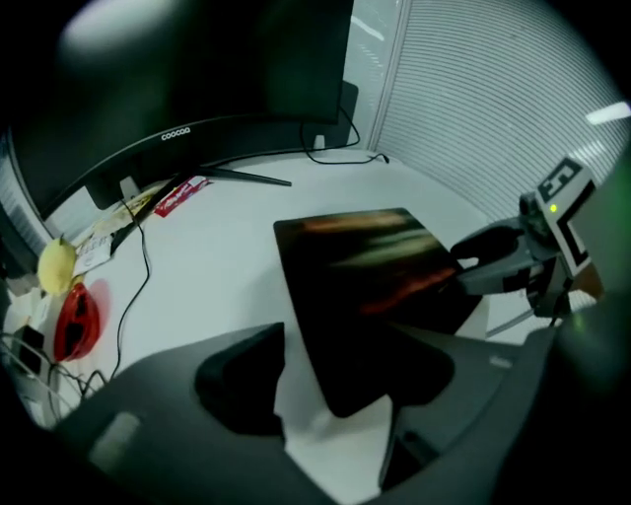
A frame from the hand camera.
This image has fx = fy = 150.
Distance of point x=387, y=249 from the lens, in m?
0.176 meters
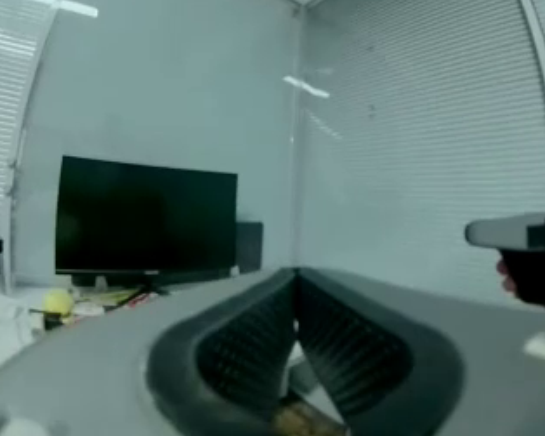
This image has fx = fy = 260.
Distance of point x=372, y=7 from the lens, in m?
0.896 meters
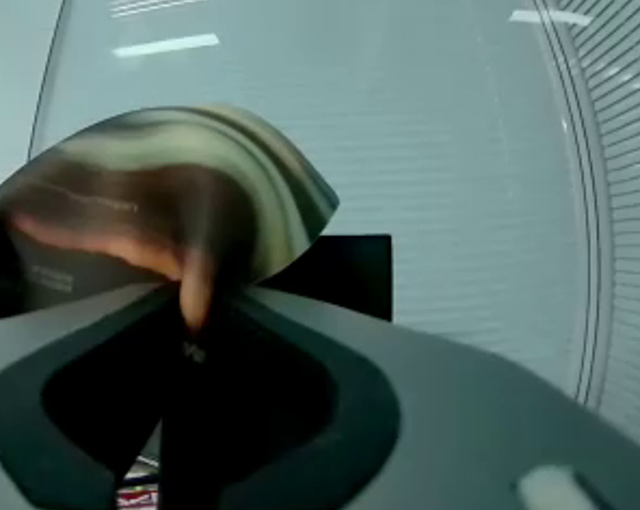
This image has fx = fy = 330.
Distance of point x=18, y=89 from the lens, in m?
0.524 meters
